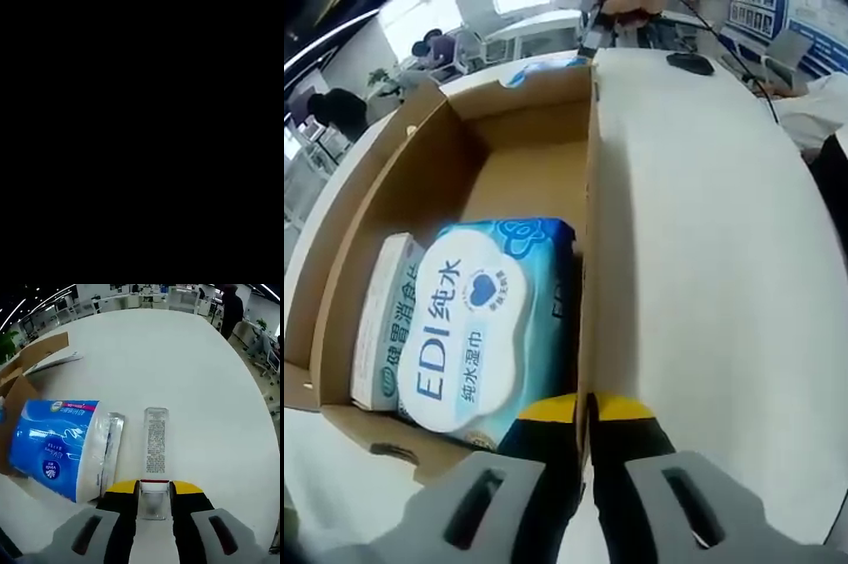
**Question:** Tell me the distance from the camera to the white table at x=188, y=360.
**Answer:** 22.8 cm

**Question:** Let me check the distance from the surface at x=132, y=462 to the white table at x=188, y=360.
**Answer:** 23.3 cm

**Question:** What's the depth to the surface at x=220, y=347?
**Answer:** 26.9 cm

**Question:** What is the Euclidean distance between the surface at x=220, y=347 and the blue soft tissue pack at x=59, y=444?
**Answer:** 44.6 cm

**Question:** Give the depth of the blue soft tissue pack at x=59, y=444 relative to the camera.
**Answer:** 8.7 cm

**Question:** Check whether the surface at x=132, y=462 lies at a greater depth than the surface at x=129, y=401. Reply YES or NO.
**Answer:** NO

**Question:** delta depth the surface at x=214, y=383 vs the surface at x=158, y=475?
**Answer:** 10.2 cm

